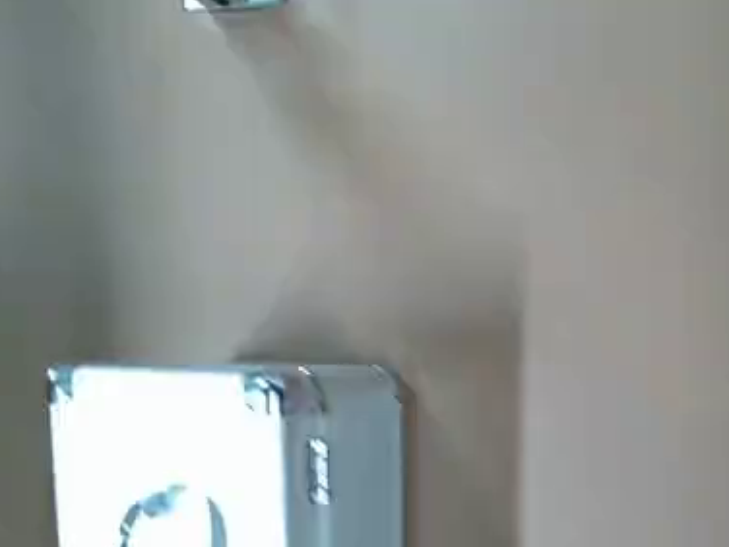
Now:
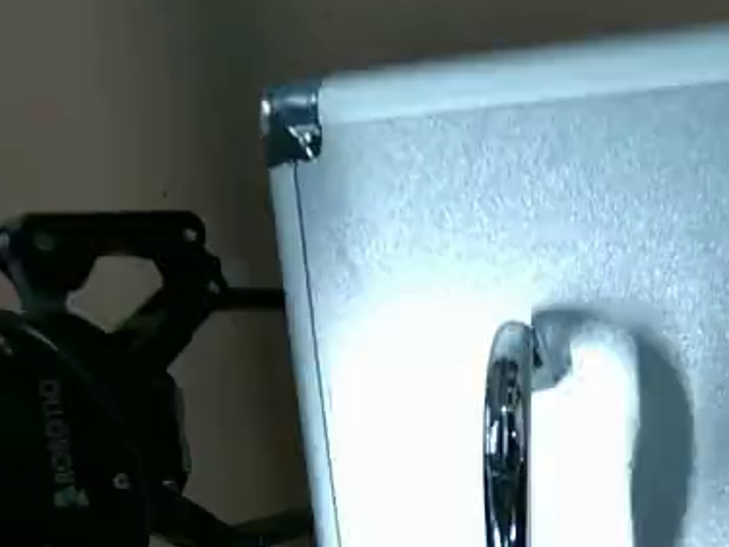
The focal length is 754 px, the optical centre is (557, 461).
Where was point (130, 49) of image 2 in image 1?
[11, 276]
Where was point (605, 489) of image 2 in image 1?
out of view
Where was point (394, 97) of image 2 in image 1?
[107, 382]
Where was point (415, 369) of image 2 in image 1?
[110, 506]
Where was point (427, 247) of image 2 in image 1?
[118, 449]
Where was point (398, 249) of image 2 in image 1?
[105, 448]
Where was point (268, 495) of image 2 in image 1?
out of view
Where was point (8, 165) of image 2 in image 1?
out of view
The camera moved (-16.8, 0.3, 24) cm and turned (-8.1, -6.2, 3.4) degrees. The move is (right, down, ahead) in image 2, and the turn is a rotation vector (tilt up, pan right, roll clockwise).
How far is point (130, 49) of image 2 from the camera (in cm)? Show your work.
Same point in image 1: (11, 276)
Lens distortion: small
Without the rotation = (11, 276) rotated by (8.1, 6.2, -3.4) degrees = (95, 206)
Disparity in y = 206 - 49 = 157 px
Pixels from centre = 206 - 461 = -255 px
Depth = (focal length × move down - pixels from centre × move ahead) / disparity = (754 × 0.3 - (-255) × 24) / 157 = (226.2 - (-6120)) / 157 = 6346.2 / 157 = 40.4 cm
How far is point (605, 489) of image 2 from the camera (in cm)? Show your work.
Same point in image 1: out of view, so can't triangulate
Depth ≈ 20.6 cm
